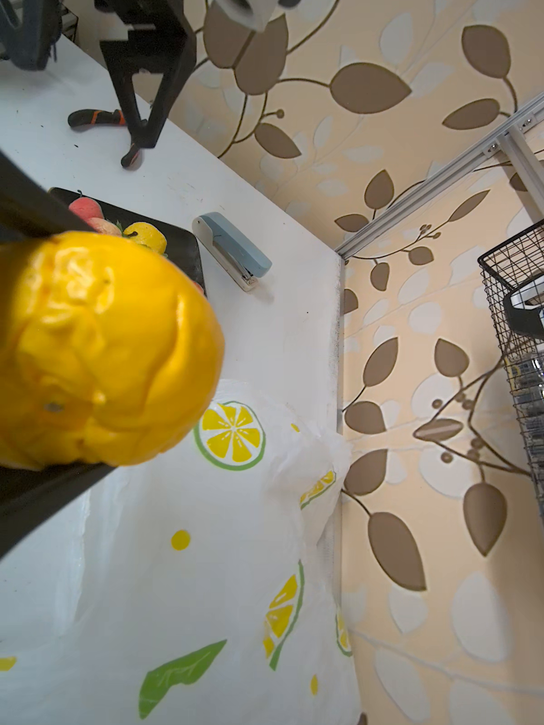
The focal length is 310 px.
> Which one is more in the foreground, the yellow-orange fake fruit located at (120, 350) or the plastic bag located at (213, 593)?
yellow-orange fake fruit
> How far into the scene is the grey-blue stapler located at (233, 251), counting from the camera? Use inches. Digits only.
21.5
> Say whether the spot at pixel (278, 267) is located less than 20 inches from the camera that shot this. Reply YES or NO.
NO.
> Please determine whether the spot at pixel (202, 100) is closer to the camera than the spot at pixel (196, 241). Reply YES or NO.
NO.
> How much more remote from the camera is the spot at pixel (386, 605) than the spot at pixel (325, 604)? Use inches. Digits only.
5.1
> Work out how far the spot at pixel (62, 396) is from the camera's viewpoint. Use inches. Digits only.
2.5
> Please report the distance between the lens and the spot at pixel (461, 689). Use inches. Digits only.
13.5
